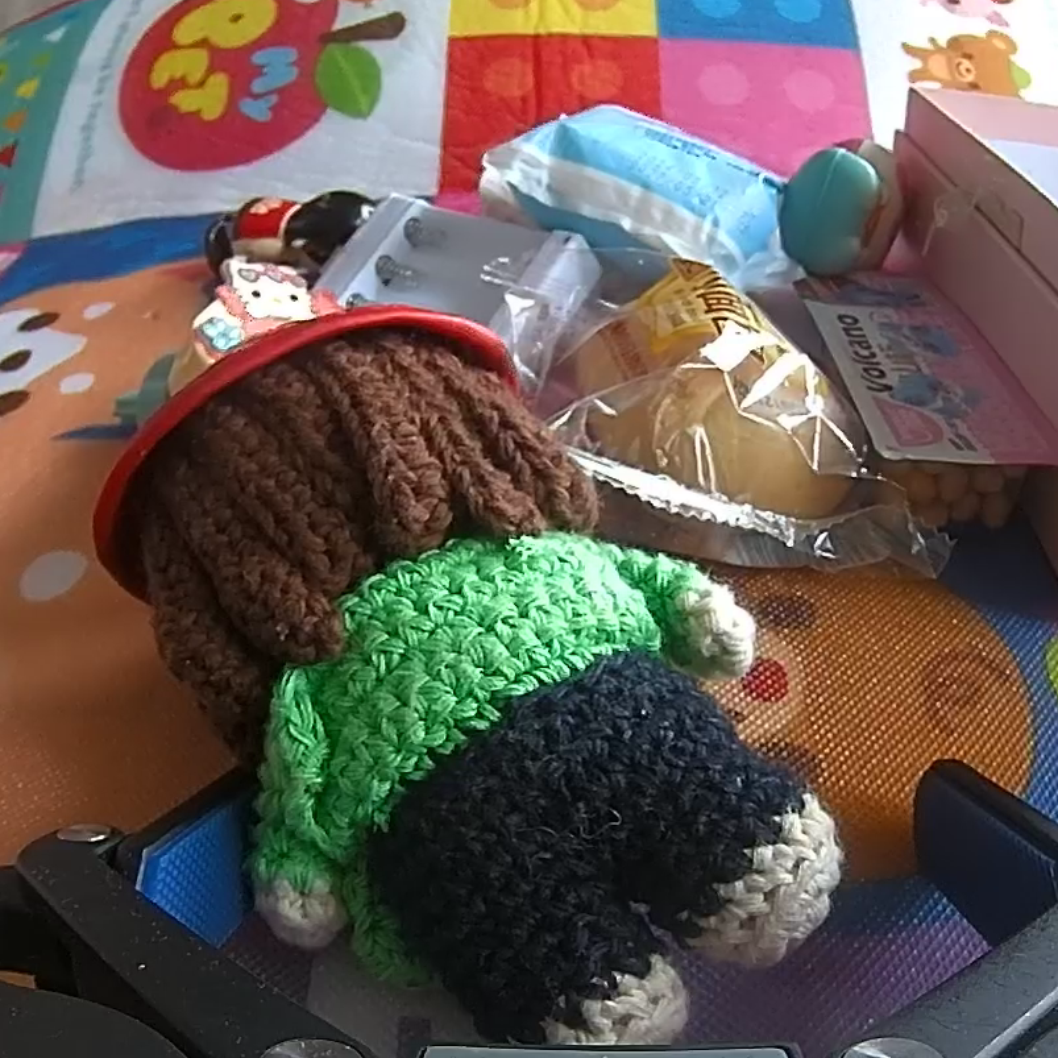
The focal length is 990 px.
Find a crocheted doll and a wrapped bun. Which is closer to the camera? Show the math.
Crocheted doll: at (467, 642), depth: about 11.9 cm
Wrapped bun: at (716, 419), depth: about 18.8 cm
Compare the depths: 11.9 < 18.8
Closer to the camera: crocheted doll
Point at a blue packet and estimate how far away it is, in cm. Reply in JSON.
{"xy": [635, 182], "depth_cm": 24.1}
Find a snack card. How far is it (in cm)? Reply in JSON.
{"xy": [940, 365], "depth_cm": 22.6}
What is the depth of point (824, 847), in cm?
11.5
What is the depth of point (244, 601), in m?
0.122
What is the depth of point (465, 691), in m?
0.116
